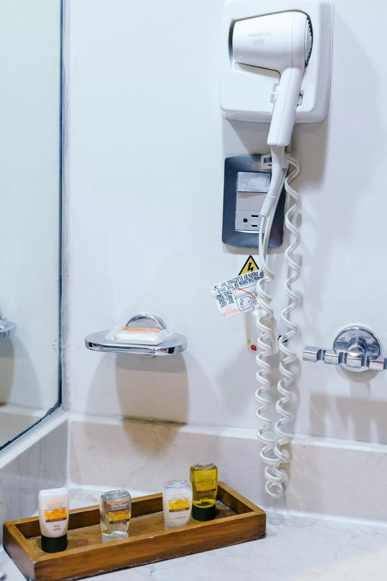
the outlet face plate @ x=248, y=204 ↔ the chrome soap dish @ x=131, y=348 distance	244 mm
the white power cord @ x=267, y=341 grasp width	36 mm
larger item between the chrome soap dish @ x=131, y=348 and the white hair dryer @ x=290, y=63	The white hair dryer
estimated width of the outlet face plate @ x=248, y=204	82 mm
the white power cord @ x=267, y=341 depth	1117 mm
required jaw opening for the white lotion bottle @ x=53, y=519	34 mm
